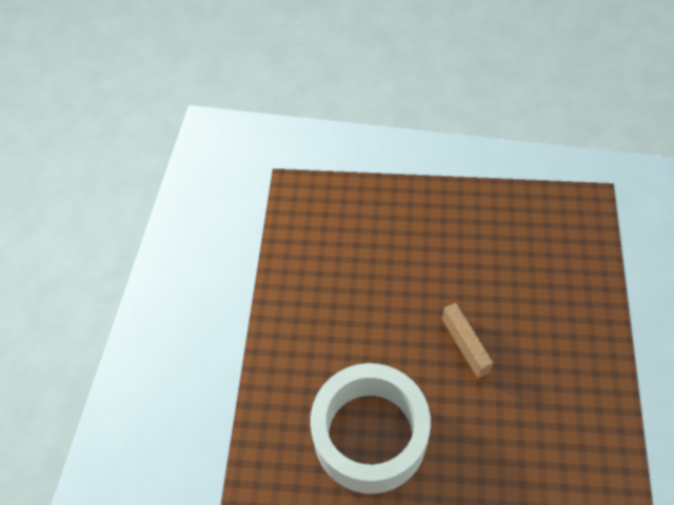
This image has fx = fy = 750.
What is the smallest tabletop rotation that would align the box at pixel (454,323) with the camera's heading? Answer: 21 deg
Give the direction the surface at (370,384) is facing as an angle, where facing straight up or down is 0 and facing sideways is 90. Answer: 90 deg
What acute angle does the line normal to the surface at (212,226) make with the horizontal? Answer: 90 deg
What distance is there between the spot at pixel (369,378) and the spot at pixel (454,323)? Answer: 10.3 cm
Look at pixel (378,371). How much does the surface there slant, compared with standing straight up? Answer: 89 deg
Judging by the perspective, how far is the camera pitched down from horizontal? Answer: 60 deg
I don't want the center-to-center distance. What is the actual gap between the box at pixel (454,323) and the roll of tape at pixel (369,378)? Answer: 6.4 cm
